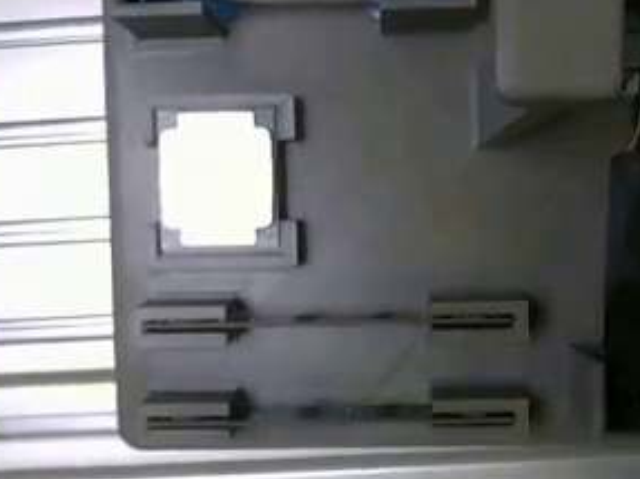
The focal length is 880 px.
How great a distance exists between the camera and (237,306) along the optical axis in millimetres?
339

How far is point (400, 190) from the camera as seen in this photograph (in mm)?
338

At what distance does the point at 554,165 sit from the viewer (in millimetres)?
331

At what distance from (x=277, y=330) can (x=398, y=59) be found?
11.5cm

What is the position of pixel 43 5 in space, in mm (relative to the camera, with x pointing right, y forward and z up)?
(-110, 358, 93)

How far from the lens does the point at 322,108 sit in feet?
1.116

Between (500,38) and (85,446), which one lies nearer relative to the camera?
(500,38)

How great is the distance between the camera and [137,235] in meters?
0.348

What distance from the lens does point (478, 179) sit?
1.099ft

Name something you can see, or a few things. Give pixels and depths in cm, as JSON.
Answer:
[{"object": "silver square processor", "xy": [226, 177], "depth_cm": 33.1}, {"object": "grey fixture tray", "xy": [362, 65], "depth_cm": 33.8}]

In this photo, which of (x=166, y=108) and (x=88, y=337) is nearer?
(x=166, y=108)

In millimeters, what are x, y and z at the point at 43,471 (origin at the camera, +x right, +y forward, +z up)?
(-114, 364, -96)

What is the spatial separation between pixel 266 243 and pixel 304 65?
0.070 m

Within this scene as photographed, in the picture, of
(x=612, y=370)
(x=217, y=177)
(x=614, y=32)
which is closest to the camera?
(x=614, y=32)

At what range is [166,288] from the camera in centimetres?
34.6

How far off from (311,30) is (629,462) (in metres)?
0.212

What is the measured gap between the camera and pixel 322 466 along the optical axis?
354 millimetres

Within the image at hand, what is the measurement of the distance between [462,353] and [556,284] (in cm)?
4.5
